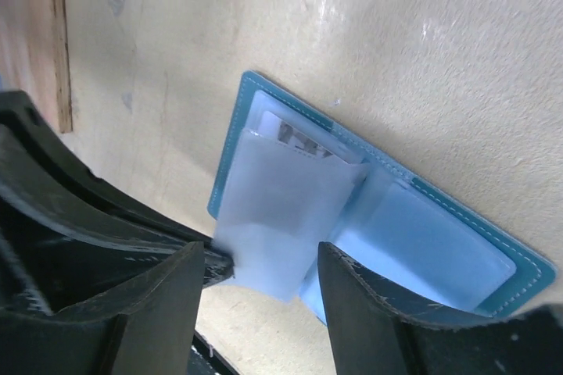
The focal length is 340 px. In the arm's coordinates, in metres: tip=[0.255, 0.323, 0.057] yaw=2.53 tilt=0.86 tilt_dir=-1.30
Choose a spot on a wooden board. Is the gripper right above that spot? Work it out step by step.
Wooden board: at (23, 25)
Spot straight below the gripper: (288, 236)
Error right in the image ~ -0.341 m
Error up in the image ~ 0.126 m
Image right, in the arm's axes = (cos(yaw), sin(yaw)) = (cos(2.53), sin(2.53)) = (-0.819, 0.574)
Image up, in the arm's axes = (-sin(yaw), cos(yaw)) = (-0.574, -0.819)
Move = error right * image right + error up * image up = -0.341 * (-0.819, 0.574) + 0.126 * (-0.574, -0.819) = (0.207, -0.299) m
Target = tip + move = (0.255, 0.323) + (0.207, -0.299) = (0.462, 0.024) m
Distance to move = sqrt(0.207**2 + (-0.299)**2) = 0.364 m
Lined up (within 0.02 m)? 0.364 >= 0.02, so no
